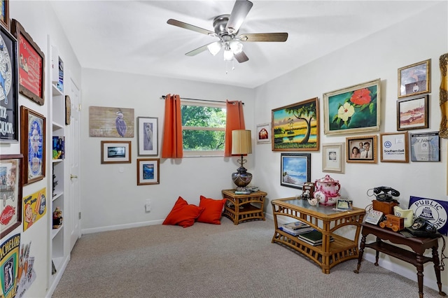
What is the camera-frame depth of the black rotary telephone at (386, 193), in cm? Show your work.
Edge pixels: (373, 191), (400, 194)
Real span across the view: about 26.5 cm
Apparent span = sqrt((400 - 373)^2 + (194 - 191)^2) = 27 px
Focal length: about 230 px
Depth = focal length * real span / apparent span = 230 * 26.5 / 27 = 225.7 cm
